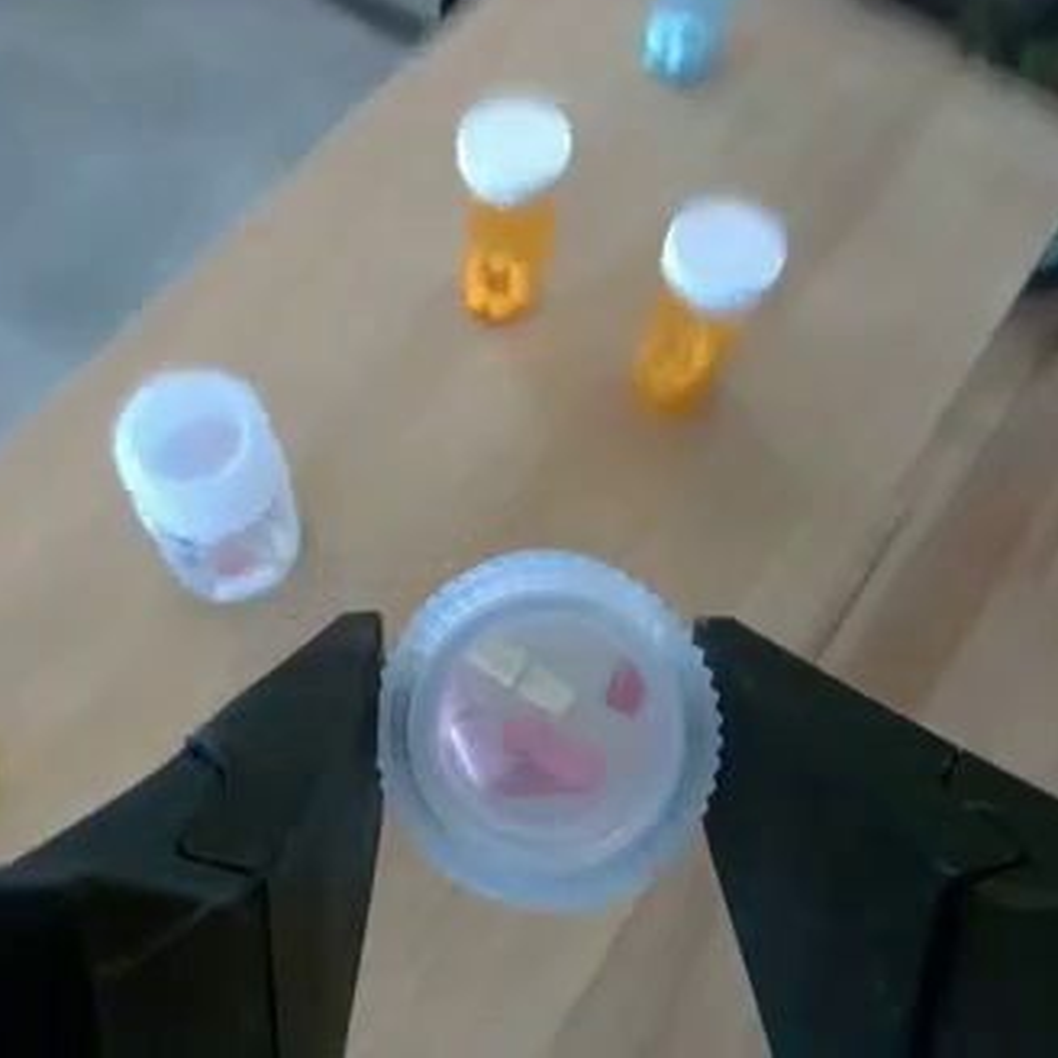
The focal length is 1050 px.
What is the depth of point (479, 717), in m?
0.097
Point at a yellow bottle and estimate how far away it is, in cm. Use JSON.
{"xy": [511, 127], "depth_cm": 25.0}
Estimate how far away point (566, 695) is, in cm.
9.7
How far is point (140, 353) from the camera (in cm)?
29.0
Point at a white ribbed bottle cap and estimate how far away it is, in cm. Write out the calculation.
Pixel: (198, 446)
Edges: (157, 375), (235, 530)
Span in the image = √((235 − 157)² + (530 − 375)²) = 174 px
True span ≈ 3.7 cm
Depth = focal length × true span / span in the image = 1050 × 3.7 / 174 = 22.3 cm
